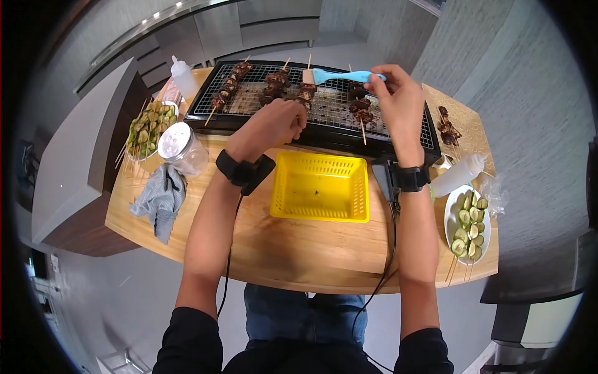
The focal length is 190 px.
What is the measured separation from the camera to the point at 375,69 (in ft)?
0.794

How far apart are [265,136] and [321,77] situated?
0.574 ft

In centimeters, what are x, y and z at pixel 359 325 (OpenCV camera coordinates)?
(14.2, 39.0, 41.4)

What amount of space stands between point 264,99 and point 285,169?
15.0cm

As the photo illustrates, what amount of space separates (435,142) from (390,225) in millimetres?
227

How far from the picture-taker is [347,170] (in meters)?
0.361

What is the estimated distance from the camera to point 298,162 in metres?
0.346

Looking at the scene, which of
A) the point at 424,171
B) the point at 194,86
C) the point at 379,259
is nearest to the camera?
the point at 424,171

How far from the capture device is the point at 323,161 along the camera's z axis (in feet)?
1.115

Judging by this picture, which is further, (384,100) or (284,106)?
(284,106)

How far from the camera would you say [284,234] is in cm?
33.0

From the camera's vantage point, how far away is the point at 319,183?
36.9cm

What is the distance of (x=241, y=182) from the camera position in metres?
0.248

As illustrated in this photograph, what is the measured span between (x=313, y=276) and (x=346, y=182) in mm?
188

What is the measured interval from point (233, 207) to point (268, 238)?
0.322 feet

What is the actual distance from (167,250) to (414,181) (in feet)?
1.554

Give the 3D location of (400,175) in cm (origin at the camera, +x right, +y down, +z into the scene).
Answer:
(13.2, -1.3, 25.5)

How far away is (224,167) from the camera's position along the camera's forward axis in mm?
230

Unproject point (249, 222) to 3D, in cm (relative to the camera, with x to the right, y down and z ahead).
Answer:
(-10.8, 6.9, 33.3)

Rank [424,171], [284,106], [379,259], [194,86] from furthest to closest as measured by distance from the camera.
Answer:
[194,86] > [379,259] > [284,106] > [424,171]

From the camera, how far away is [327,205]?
35.0 cm

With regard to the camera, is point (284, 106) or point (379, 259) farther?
point (379, 259)
